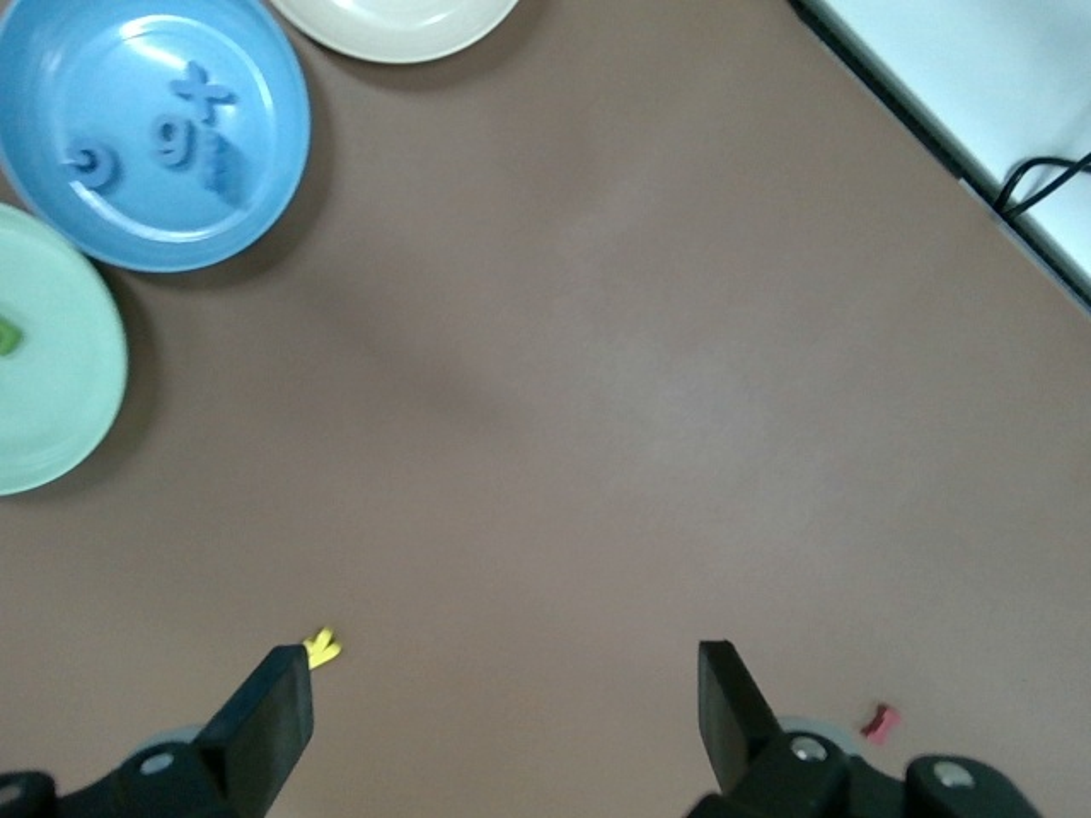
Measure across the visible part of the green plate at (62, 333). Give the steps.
Physical span: about 15.9 cm
Edges: (63, 239), (63, 472)
Apparent span = 472 - 239 = 233 px
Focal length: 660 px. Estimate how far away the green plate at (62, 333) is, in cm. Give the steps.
Depth = focal length * physical span / apparent span = 660 * 15.9 / 233 = 45.0 cm
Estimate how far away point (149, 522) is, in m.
0.48
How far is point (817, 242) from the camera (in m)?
0.49
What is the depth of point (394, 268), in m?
0.47
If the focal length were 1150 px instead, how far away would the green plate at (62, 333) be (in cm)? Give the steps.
Depth = focal length * physical span / apparent span = 1150 * 15.9 / 233 = 78.5 cm
